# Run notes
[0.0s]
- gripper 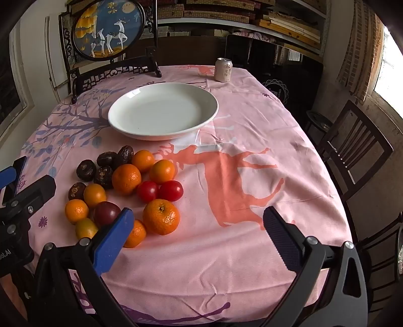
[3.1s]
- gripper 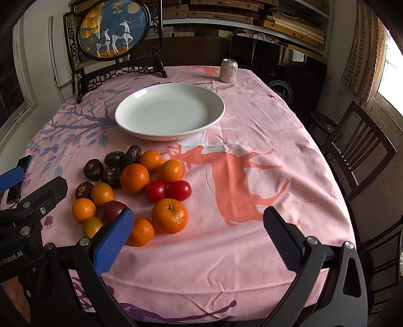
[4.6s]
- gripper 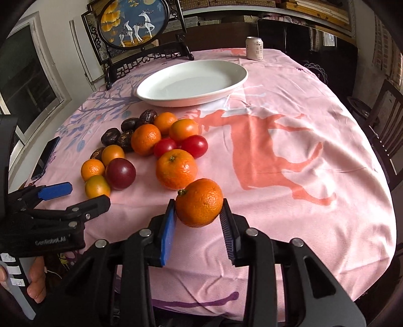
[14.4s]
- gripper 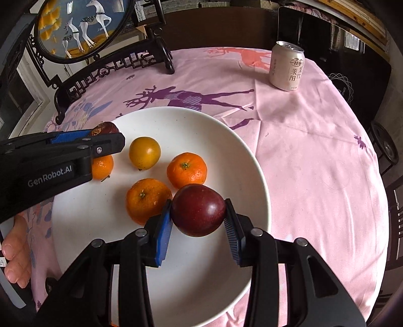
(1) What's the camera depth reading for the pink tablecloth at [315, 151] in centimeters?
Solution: ~16.2 cm
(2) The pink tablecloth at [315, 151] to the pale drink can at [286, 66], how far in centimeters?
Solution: ~15.7 cm
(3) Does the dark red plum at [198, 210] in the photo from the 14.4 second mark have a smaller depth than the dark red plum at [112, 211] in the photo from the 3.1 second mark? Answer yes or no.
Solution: Yes
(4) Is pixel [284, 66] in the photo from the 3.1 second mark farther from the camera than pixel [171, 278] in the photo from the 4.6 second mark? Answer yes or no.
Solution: Yes
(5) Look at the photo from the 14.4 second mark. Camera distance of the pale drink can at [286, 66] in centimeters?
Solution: ~19.7 cm
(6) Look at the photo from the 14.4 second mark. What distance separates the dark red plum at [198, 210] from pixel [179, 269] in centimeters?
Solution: ~7.4 cm
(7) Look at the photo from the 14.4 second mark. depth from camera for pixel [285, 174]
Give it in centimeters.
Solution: ~15.5 cm
